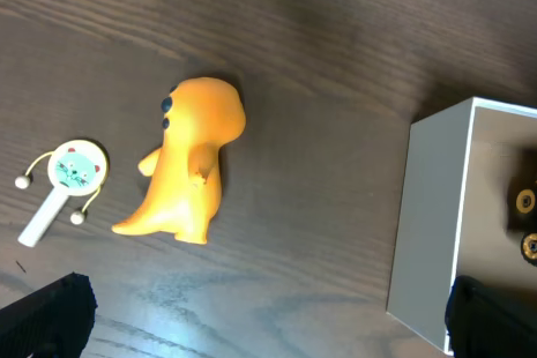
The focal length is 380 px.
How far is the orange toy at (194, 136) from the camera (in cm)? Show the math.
True span ≈ 12.9 cm
Edge pixels: (160, 230), (216, 79)
Span in the image = sqrt((216 - 160)^2 + (230 - 79)^2) = 161 px
Depth = focal length * true span / span in the image = 380 * 12.9 / 161 = 30.4 cm
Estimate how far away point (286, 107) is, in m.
0.367
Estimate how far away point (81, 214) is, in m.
0.333
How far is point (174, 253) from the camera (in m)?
0.343
